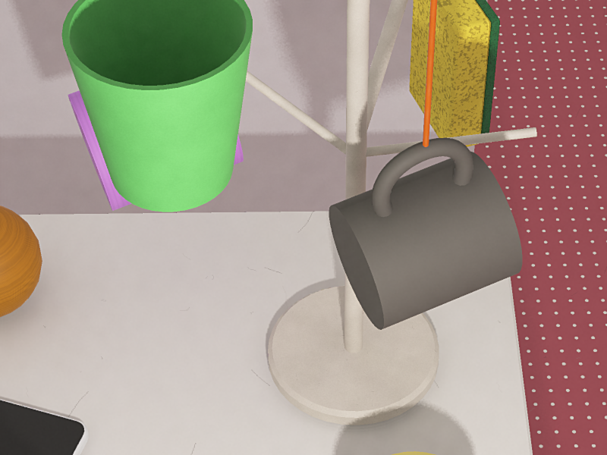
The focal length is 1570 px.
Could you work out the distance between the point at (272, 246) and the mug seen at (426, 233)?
It comes to 13.0 inches.
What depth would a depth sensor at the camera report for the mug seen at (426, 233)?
Roughly 32.7 inches.
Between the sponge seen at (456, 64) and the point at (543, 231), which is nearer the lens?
The closer one is the sponge seen at (456, 64).
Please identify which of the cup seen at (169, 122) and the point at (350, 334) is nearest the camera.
The cup seen at (169, 122) is nearer the lens.
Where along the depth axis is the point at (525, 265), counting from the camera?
Close to 77.4 inches.
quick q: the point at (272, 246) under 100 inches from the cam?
Yes.
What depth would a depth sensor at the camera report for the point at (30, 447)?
The depth is 40.1 inches.
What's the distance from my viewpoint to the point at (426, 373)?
Depth: 41.3 inches.
